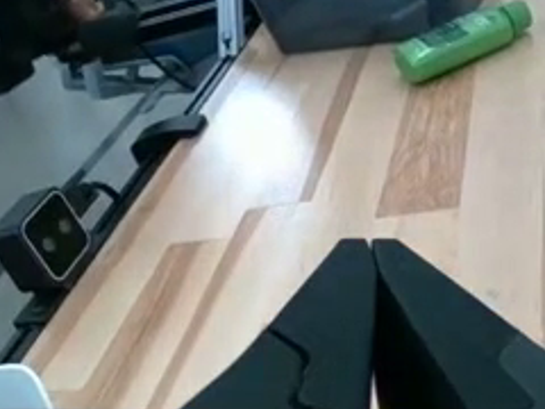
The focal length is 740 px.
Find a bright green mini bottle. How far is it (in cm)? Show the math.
Location: (489, 28)
Edge pixels: (398, 69), (529, 12)
Size in the image = sqrt((529 - 398)^2 + (69 - 12)^2) = 143 px
Real size: about 10.4 cm
Distance from the camera = focal length * real size / size in the image = 740 * 10.4 / 143 = 53.8 cm
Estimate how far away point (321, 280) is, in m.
0.089
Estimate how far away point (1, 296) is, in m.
2.108
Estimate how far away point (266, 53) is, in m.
0.683
